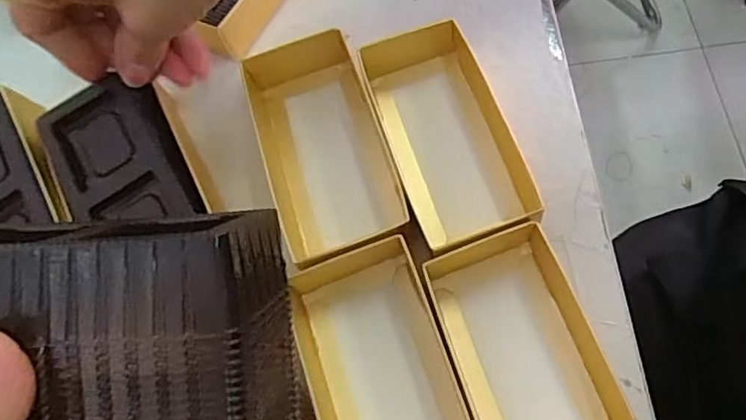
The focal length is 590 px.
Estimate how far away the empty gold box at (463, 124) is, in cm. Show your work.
Opposite edges: (410, 31), (488, 235)
True span ~ 11.2 cm
Apparent span = sqrt((488 - 410)**2 + (235 - 31)**2) = 218 px
Distance = focal length * true span / apparent span = 590 * 11.2 / 218 = 30.3 cm
